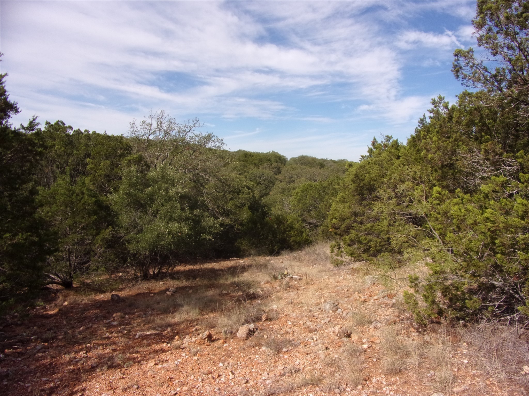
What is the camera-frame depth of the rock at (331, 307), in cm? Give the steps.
Opposite edges: (322, 306), (338, 306)
Actual size across the view ≈ 25.5 cm
Apparent size = 338 − 322 = 16 px
Focal length ≈ 370 px
Depth = focal length × actual size / apparent size = 370 × 25.5 / 16 = 589.7 cm
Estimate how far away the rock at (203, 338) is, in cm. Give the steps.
Opposite edges: (196, 338), (212, 338)
Actual size across the view ≈ 19.5 cm
Apparent size = 212 − 196 = 16 px
Depth = focal length × actual size / apparent size = 370 × 19.5 / 16 = 450.9 cm
